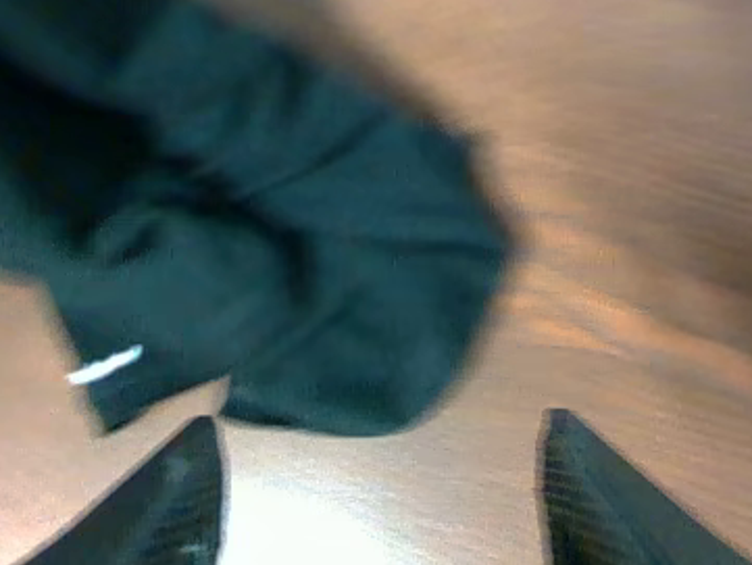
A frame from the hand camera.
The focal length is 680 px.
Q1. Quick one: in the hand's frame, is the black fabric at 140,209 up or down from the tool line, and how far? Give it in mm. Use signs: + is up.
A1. -65

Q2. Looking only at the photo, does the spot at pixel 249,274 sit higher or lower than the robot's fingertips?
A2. higher

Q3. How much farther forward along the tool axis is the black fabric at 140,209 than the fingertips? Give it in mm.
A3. 238

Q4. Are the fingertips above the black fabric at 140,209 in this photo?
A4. no

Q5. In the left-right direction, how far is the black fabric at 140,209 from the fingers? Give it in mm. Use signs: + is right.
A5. -121

